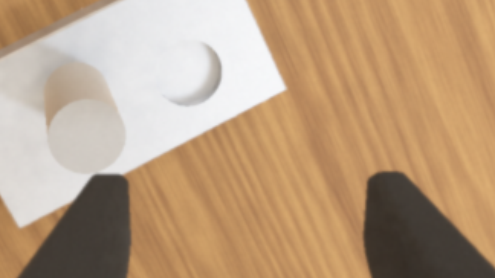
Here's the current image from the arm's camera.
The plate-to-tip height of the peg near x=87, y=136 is 2.9 cm.
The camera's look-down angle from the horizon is 68°.
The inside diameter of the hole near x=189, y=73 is 1.4 cm.
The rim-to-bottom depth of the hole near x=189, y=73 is 0.3 cm.
